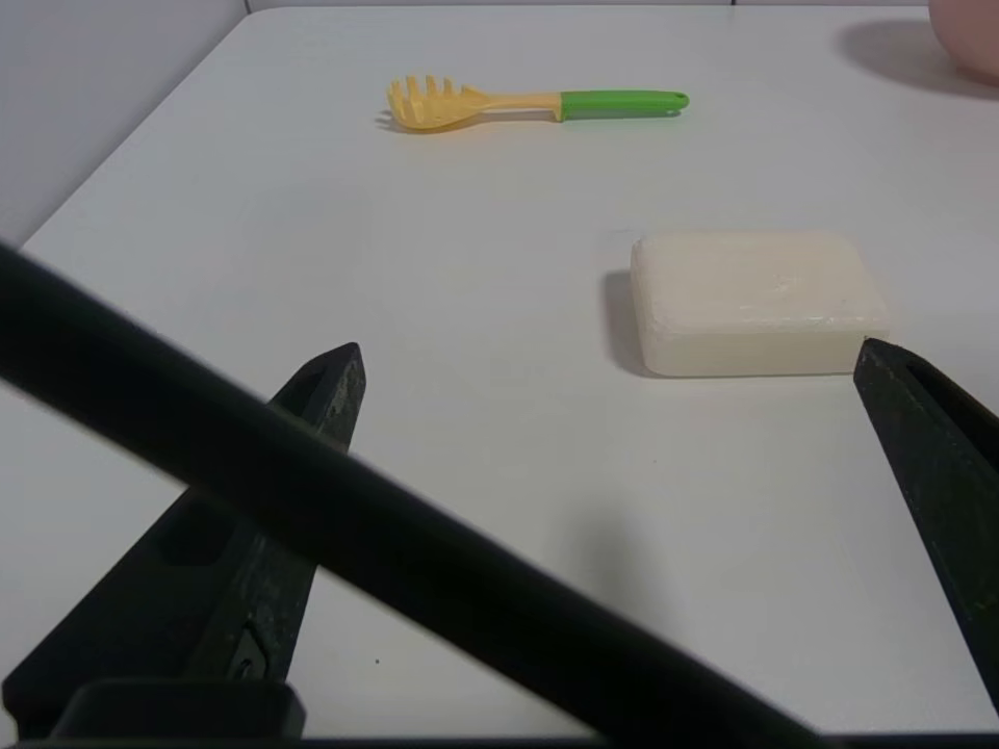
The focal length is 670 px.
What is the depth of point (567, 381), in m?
0.243
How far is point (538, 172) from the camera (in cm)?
35.2
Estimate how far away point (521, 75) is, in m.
0.444
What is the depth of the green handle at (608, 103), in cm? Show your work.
True size ≈ 7.4 cm
Edge pixels: (562, 105), (688, 101)
Size in the image = √((688 - 562)² + (105 - 101)²) = 126 px
Distance from the camera = focal length × true size / size in the image = 670 × 7.4 / 126 = 39.3 cm
